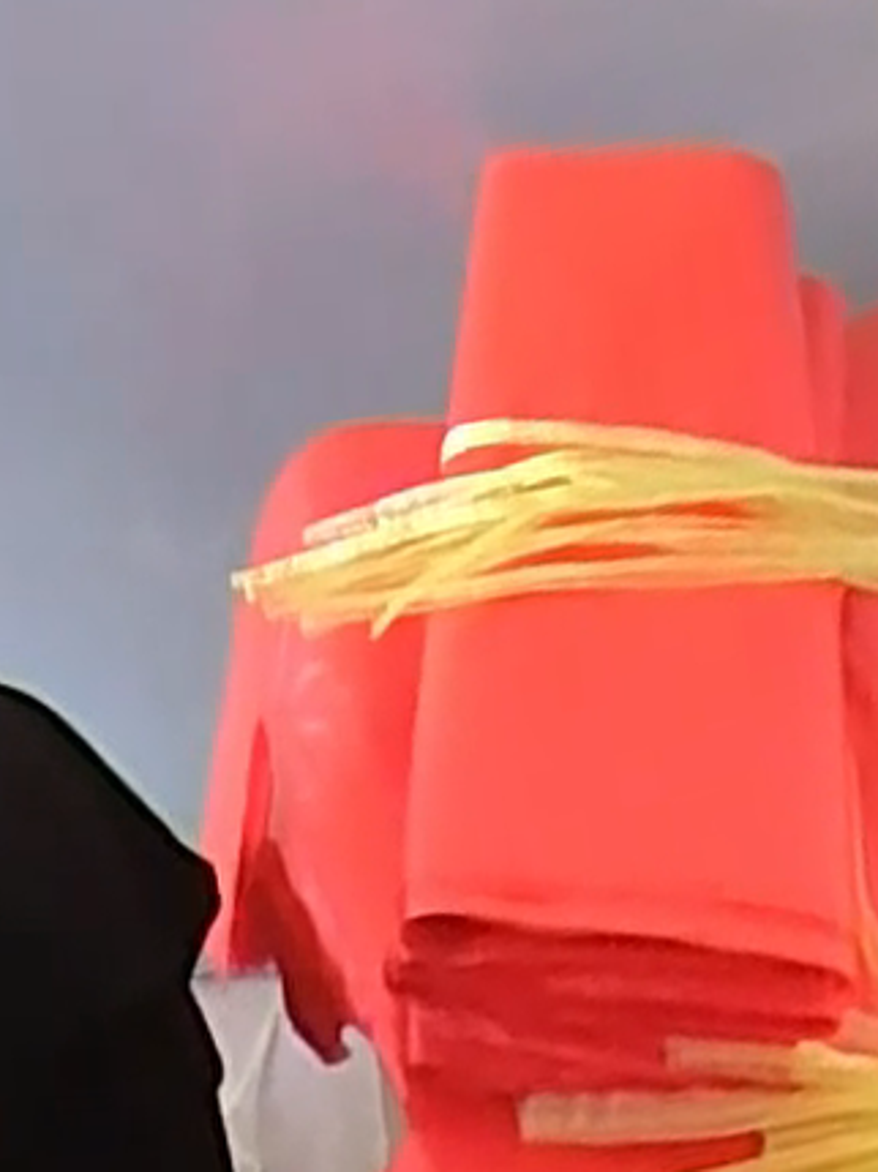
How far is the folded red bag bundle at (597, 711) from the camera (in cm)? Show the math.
Edges: (626, 151), (621, 1075)
Physical size: about 29.5 cm
Size in the image = sqrt((626 - 621)^2 + (1075 - 151)^2) = 924 px
Focal length: about 1980 px
Depth = focal length * physical size / size in the image = 1980 * 29.5 / 924 = 63.2 cm
